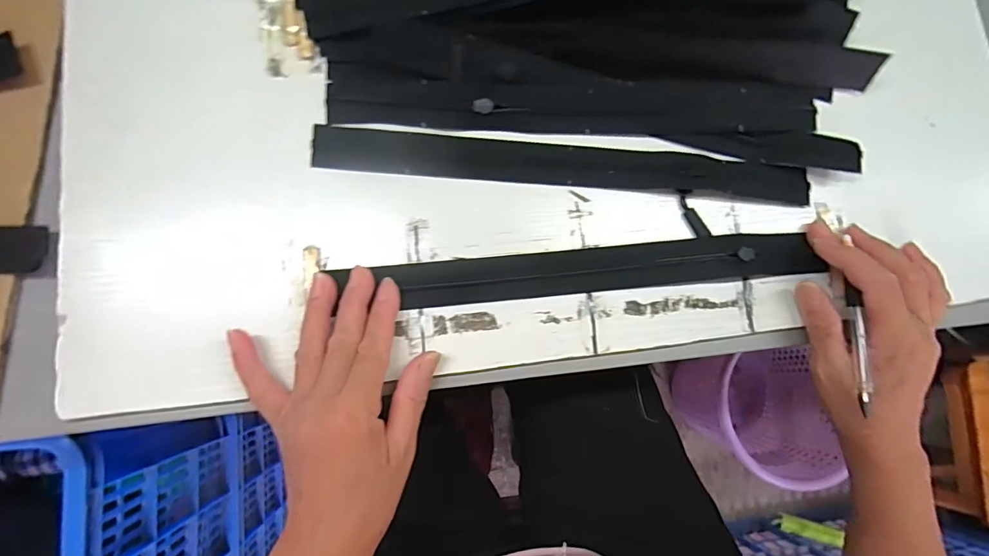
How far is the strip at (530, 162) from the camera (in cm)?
33.9
